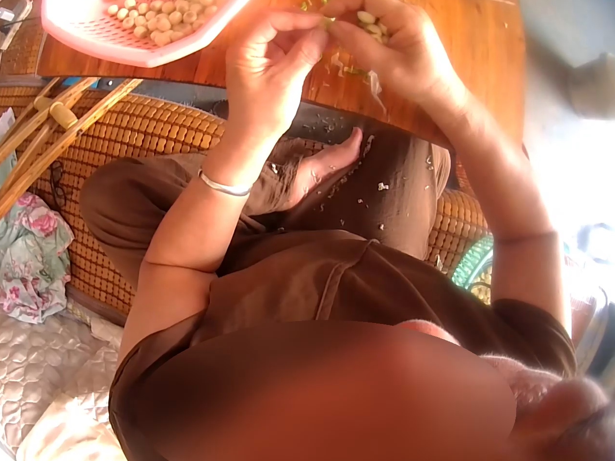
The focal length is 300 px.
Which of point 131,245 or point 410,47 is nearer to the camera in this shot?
point 410,47

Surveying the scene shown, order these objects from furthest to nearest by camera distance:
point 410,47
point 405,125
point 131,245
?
1. point 131,245
2. point 405,125
3. point 410,47

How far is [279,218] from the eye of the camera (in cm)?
53.7

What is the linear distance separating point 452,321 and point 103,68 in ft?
1.565

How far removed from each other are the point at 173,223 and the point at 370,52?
0.266 m

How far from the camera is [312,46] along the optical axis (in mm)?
206

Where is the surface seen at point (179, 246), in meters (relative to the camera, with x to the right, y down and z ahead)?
(-0.146, 0.019, 0.318)

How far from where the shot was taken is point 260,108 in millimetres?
224

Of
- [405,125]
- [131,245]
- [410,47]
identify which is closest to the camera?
[410,47]

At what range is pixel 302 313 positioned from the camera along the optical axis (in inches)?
10.40

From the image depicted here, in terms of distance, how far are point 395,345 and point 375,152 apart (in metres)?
0.360

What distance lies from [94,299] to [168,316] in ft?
1.672

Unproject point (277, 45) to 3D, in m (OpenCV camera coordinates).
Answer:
(-0.019, -0.166, 0.231)

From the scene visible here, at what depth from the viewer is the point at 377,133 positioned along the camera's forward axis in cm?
51.8

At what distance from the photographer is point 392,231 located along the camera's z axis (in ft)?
1.514

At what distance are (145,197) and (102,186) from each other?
2.71 inches

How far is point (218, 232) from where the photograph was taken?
327mm

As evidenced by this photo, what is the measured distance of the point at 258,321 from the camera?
0.252 m

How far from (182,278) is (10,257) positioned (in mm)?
610

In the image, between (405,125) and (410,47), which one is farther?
(405,125)

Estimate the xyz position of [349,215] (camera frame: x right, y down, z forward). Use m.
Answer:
(0.069, -0.023, 0.482)

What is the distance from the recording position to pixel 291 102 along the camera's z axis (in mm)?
234

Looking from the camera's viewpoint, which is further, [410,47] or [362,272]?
[362,272]
